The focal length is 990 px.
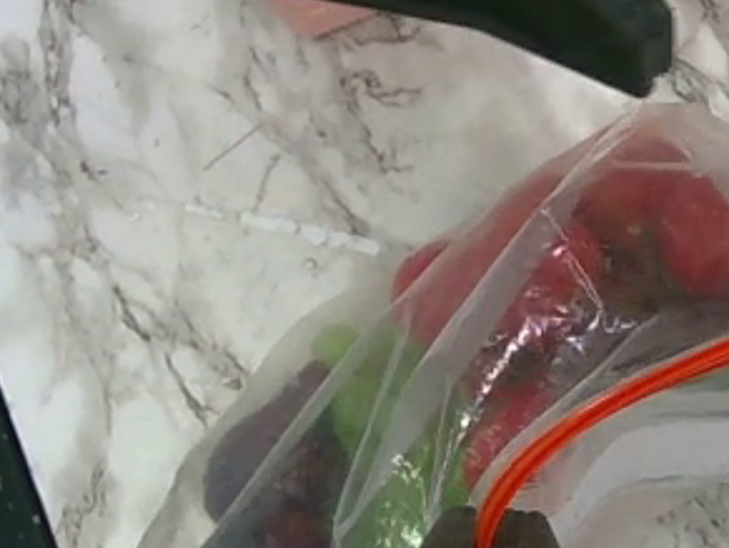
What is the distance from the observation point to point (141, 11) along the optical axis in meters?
0.47

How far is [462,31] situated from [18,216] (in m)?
0.21

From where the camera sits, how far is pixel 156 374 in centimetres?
41.7

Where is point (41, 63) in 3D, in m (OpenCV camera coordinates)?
(-0.141, -0.091, 0.484)

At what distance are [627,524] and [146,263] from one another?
22.6 centimetres

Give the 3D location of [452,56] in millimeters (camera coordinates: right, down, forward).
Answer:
(36, -85, 404)

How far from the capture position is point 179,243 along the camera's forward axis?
1.409 ft

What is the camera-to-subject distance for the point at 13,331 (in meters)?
0.45

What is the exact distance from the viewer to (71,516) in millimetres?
415

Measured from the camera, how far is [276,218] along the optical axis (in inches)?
16.33

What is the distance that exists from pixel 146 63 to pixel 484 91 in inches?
6.11

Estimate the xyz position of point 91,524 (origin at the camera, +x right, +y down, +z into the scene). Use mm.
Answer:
(-109, 102, 410)

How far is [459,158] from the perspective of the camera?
0.39m

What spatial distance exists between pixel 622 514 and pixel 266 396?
14.5cm

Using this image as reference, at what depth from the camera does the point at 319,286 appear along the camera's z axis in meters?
0.40

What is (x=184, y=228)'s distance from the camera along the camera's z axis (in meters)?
0.43

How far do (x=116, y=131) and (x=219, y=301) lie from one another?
0.10 metres
